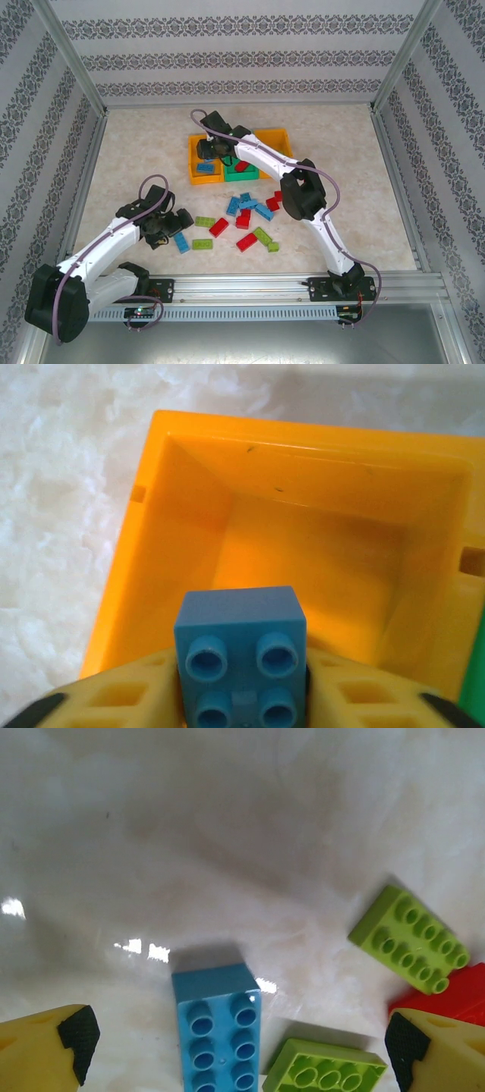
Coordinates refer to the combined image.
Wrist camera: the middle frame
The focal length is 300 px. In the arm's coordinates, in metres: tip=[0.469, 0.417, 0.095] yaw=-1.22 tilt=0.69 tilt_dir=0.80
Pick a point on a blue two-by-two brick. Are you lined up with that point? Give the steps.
Blue two-by-two brick: pixel (239, 623)
Going straight down, the gripper lands at: (244, 661)
Offset right in the image: about 0.007 m
Offset up in the image: about 0.013 m
Image right, in the arm's axes = (cos(yaw), sin(yaw)) = (cos(-1.22), sin(-1.22)) = (0.344, -0.939)
Image up, in the arm's axes = (-sin(yaw), cos(yaw)) = (0.939, 0.344)
Move = offset right * image right + offset up * image up = 0.007 * (0.344, -0.939) + 0.013 * (0.939, 0.344) = (0.015, -0.002) m
Goal = tip + move = (0.469, 0.417) + (0.015, -0.002) = (0.484, 0.415) m
Distance to move = sqrt(0.015^2 + (-0.002)^2) = 0.015 m
Lined up (within 0.02 m)? 0.015 < 0.02, so yes
